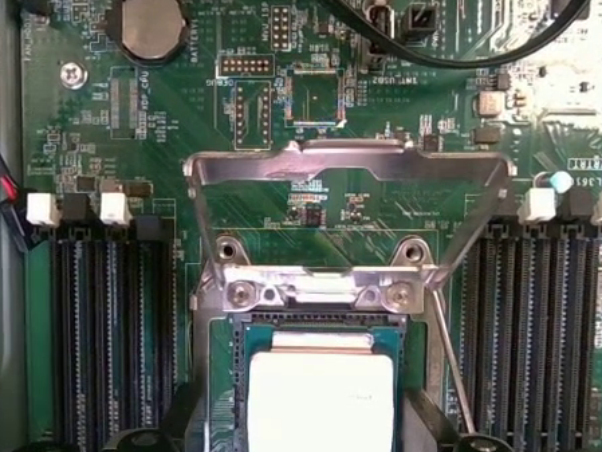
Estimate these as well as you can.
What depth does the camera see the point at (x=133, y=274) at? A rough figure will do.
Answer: 154 millimetres
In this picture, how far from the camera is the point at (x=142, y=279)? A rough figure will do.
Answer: 157 millimetres
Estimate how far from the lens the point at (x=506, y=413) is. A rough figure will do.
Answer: 161 millimetres
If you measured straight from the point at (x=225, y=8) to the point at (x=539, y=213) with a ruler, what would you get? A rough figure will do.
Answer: 106 millimetres
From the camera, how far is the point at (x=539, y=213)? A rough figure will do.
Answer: 145 millimetres
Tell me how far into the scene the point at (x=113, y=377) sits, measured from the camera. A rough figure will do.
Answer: 157 millimetres
